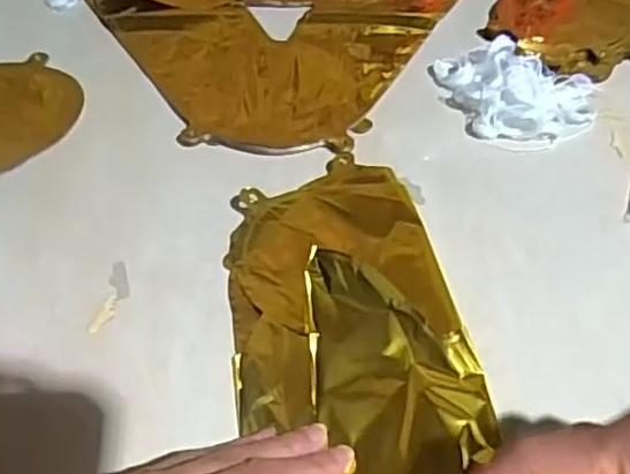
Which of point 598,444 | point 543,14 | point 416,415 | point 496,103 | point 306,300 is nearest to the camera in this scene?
point 598,444

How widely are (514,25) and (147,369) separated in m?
0.421

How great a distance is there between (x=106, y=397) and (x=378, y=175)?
0.221m

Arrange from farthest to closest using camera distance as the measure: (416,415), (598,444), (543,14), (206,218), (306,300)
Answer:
(543,14)
(206,218)
(306,300)
(416,415)
(598,444)

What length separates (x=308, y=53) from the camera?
554mm

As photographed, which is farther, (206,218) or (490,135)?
(490,135)

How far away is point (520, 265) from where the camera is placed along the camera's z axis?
0.425 meters

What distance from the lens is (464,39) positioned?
576 mm

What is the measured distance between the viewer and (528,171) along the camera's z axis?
47.7 centimetres

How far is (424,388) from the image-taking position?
36.3cm

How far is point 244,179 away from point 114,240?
0.095 meters

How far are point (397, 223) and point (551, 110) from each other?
0.547 ft

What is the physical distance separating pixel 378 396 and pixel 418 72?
0.945ft

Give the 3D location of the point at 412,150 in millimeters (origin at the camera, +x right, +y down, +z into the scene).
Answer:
(70, -62, 486)

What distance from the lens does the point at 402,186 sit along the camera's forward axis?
0.456 metres

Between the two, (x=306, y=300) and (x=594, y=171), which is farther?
(x=594, y=171)

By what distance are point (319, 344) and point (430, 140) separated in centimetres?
19.2

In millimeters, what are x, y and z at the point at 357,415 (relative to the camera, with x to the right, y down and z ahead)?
(22, 93, 354)

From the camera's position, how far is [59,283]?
41.0 centimetres

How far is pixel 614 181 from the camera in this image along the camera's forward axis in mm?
474

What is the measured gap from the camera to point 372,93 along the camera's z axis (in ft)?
1.720

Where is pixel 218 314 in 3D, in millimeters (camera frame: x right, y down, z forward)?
(-56, 45, 395)

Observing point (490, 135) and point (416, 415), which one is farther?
point (490, 135)
